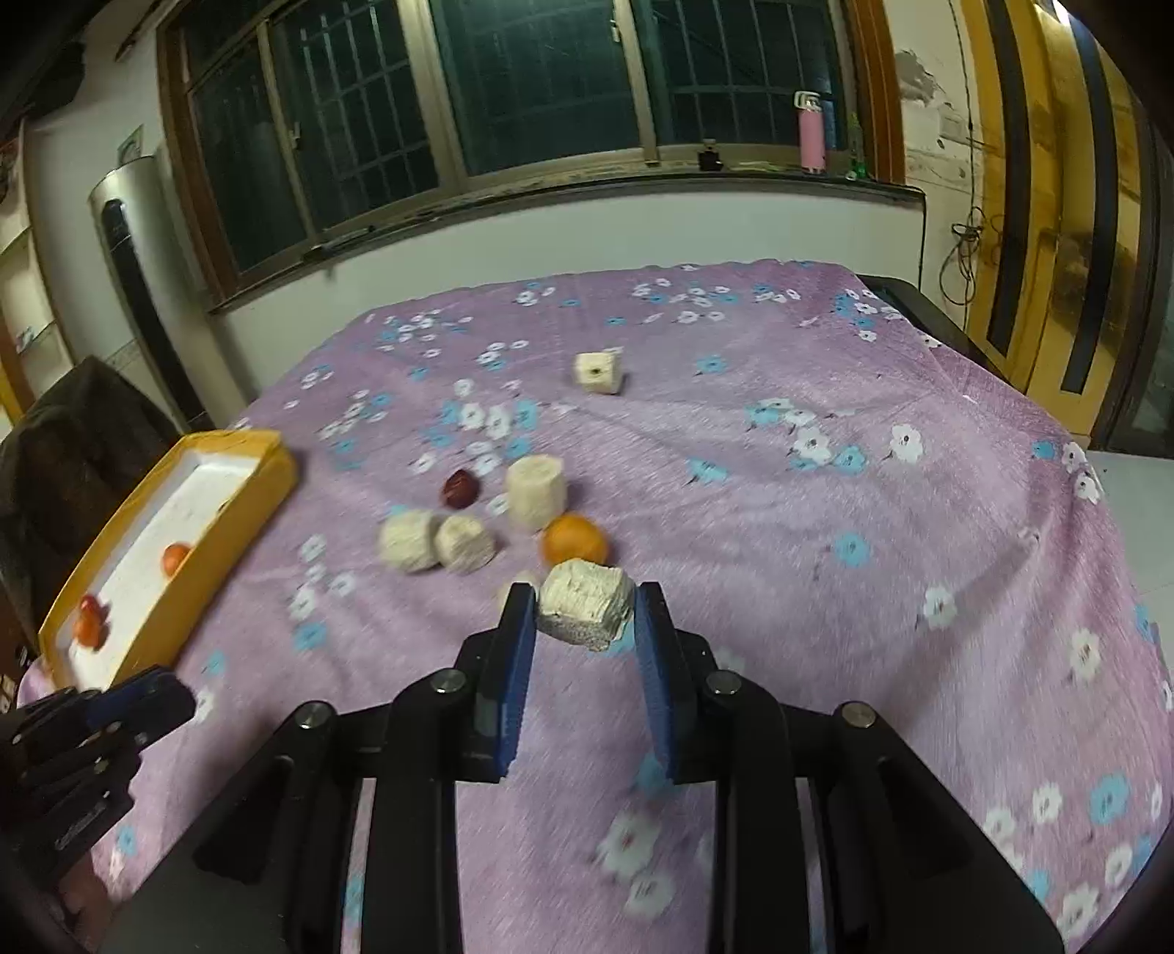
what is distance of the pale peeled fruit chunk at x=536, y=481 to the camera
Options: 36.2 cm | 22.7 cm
22.7 cm

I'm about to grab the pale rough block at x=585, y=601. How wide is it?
2.3 cm

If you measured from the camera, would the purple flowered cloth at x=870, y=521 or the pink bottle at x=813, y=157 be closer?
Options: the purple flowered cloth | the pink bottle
the purple flowered cloth

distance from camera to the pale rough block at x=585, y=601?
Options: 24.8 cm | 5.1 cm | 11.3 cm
11.3 cm

